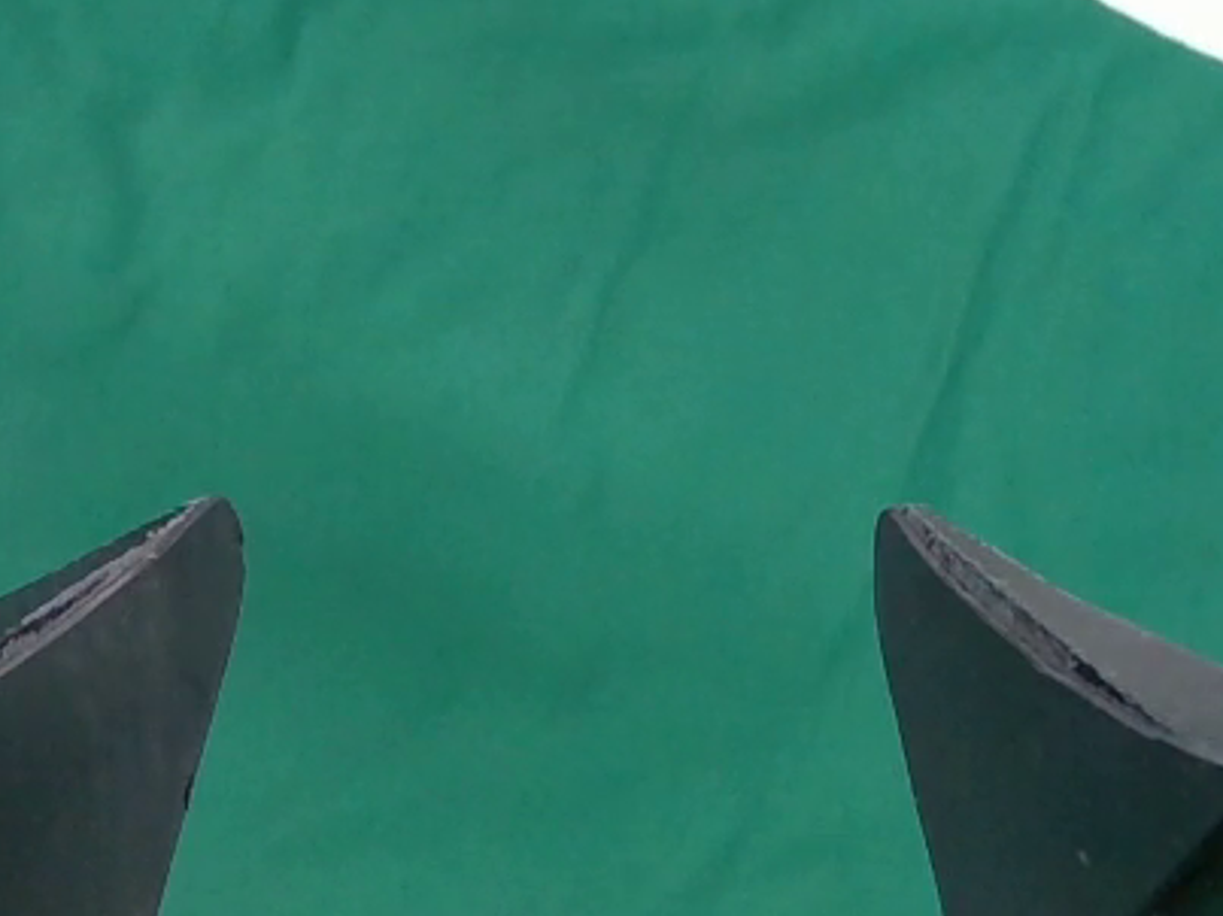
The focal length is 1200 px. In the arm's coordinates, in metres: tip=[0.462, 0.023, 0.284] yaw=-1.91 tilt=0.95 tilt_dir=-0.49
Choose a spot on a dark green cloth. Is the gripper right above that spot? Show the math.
Dark green cloth: at (259, 74)
Spot straight below the gripper: (433, 477)
Gap right in the picture ≈ -0.060 m
Gap up in the picture ≈ 0.135 m
Picture right, in the arm's axes = (cos(yaw), sin(yaw)) = (cos(-1.91), sin(-1.91)) = (-0.333, -0.943)
Picture up, in the arm's axes = (-sin(yaw), cos(yaw)) = (0.943, -0.333)
Move = gap right × picture right + gap up × picture up = -0.060 × (-0.333, -0.943) + 0.135 × (0.943, -0.333) = (0.147, 0.012) m
New position = tip + move = (0.462, 0.023) + (0.147, 0.012) = (0.609, 0.035) m
Length of the move = √(0.147² + 0.012²) = 0.147 m
Lined up (within 0.02 m)? 0.147 ≥ 0.02, so no
